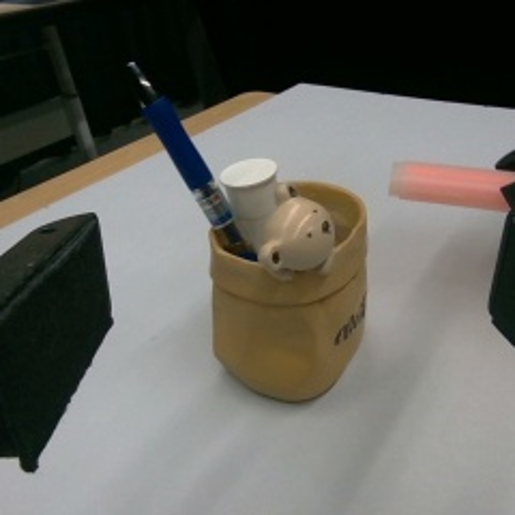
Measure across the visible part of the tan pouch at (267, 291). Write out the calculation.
True span ≈ 7.1 cm
Opposite edges: (213, 291), (365, 291)
Apparent span = 365 − 213 = 152 px
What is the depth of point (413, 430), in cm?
20.6
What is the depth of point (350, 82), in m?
1.10
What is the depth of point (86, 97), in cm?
223.5
